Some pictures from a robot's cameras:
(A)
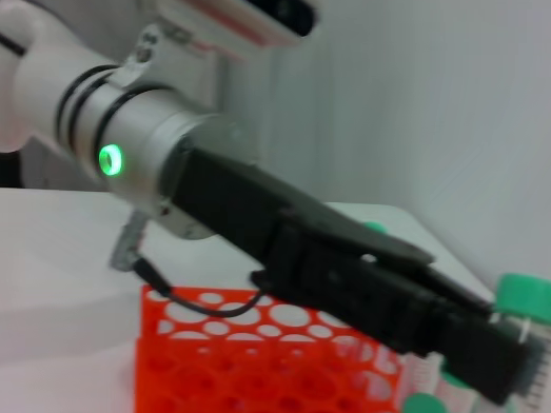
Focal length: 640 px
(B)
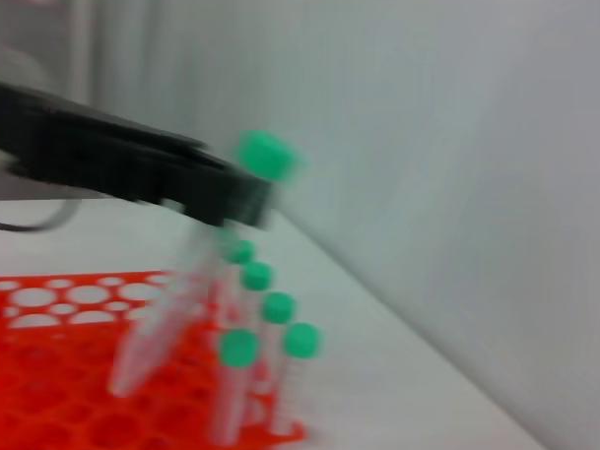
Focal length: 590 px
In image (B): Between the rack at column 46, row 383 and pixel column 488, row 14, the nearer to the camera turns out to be the rack at column 46, row 383.
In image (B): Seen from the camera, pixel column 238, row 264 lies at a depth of 387 millimeters.
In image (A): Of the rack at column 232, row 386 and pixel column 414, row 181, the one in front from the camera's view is the rack at column 232, row 386.
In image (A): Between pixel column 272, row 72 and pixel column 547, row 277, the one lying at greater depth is pixel column 272, row 72.
